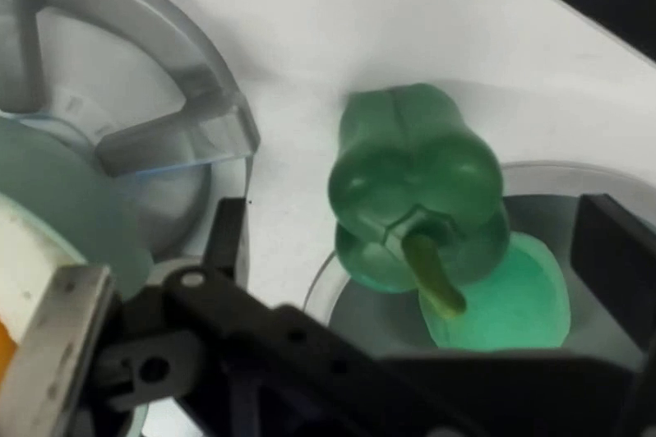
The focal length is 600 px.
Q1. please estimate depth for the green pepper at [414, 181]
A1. About 144mm

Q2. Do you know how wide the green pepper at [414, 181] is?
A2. About 41mm

